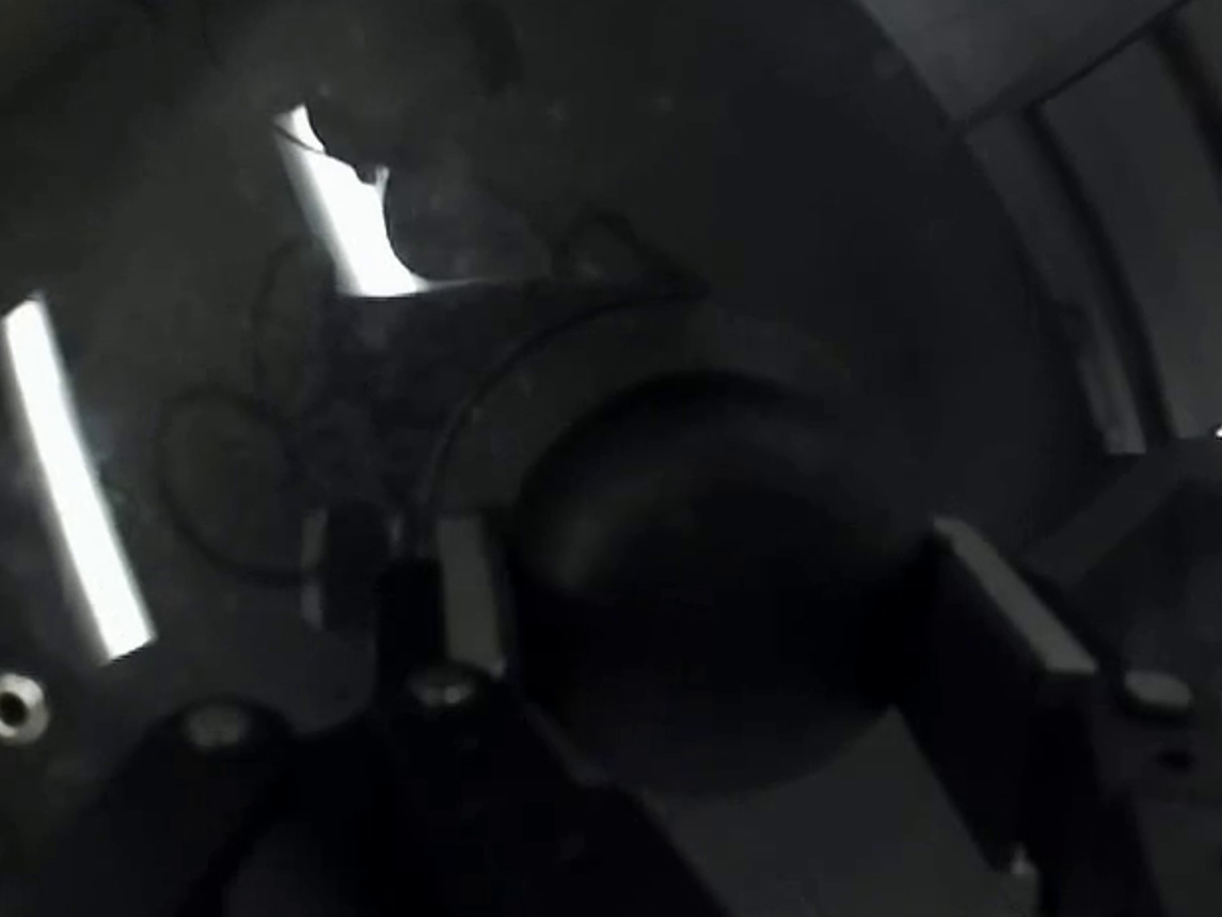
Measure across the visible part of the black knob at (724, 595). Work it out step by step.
Physical span: about 4.4 cm
Opposite edges: (702, 397), (747, 790)
Span in pixels = sqrt((747 - 702)^2 + (790 - 397)^2) = 396 px
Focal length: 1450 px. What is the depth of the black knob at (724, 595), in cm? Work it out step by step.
Depth = focal length * physical span / span in pixels = 1450 * 4.4 / 396 = 16.1 cm
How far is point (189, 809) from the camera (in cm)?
10.8
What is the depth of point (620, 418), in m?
0.160
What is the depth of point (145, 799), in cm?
10.9
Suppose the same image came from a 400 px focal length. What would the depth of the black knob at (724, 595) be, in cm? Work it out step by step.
Depth = focal length * physical span / span in pixels = 400 * 4.4 / 396 = 4.4 cm
